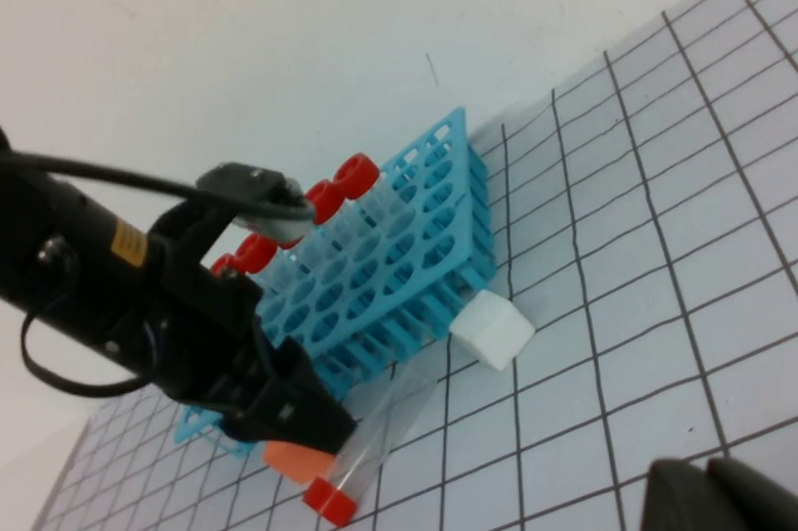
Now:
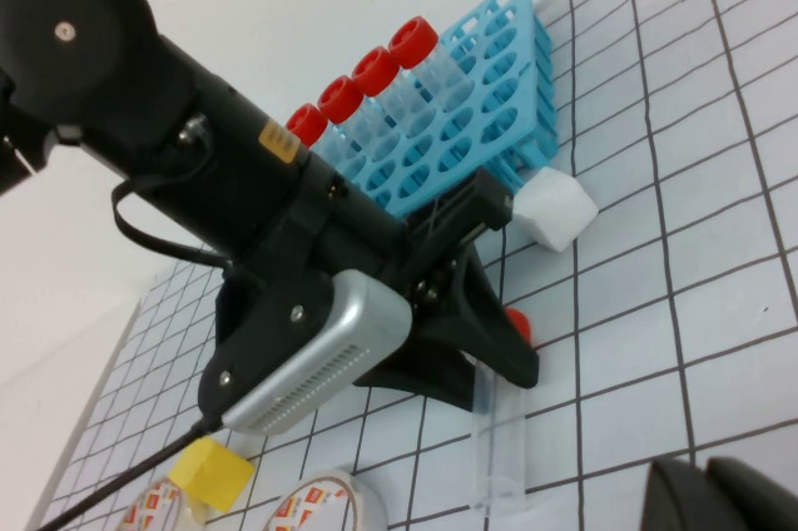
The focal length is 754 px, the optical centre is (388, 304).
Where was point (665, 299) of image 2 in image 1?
[599, 419]
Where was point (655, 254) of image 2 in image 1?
[588, 374]
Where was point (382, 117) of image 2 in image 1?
[330, 242]
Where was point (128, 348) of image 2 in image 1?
[75, 470]
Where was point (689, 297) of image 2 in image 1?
[621, 417]
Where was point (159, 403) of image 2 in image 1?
[106, 528]
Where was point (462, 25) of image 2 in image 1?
[404, 156]
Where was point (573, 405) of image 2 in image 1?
[517, 526]
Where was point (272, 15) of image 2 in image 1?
[225, 144]
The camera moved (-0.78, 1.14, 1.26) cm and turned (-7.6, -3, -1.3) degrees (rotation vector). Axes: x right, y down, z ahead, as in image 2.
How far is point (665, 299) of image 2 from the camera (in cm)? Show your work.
In image 1: (599, 419)
Lens distortion: small
Corrected for the turn = (599, 419) rotated by (7.6, 3, 1.3) degrees = (638, 324)
Parallax in x = 638 − 665 = -27 px
Pixels from centre = 638 − 388 = 250 px
Depth = (focal length × move right − pixels from centre × move ahead) ÷ parallax = (754 × (-0.78) − 250 × 1.26) ÷ (-27) = (-588.12 − 315) ÷ (-27) = -903.12 ÷ (-27) = 33.4 cm
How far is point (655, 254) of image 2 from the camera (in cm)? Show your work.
In image 1: (588, 374)
Lens distortion: small
Corrected for the turn = (588, 374) rotated by (7.6, 3, 1.3) degrees = (630, 279)
Parallax in x = 630 − 655 = -25 px
Pixels from centre = 630 − 388 = 242 px
Depth = (focal length × move right − pixels from centre × move ahead) ÷ parallax = (754 × (-0.78) − 242 × 1.26) ÷ (-25) = (-588.12 − 304.92) ÷ (-25) = -893.04 ÷ (-25) = 35.7 cm
